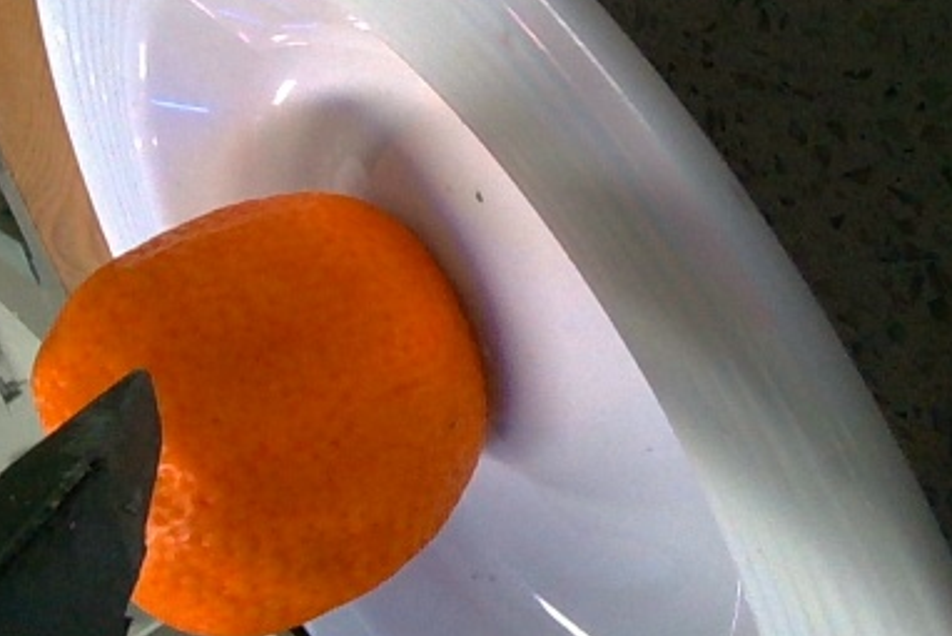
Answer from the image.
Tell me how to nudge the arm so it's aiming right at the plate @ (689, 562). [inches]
right by 1.0 inches / down by 1.9 inches

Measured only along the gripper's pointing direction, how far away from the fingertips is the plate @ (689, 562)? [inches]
0.7 inches

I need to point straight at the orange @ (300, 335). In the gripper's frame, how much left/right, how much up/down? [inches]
left by 1.2 inches / down by 0.9 inches

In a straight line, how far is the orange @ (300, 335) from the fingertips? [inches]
2.1 inches

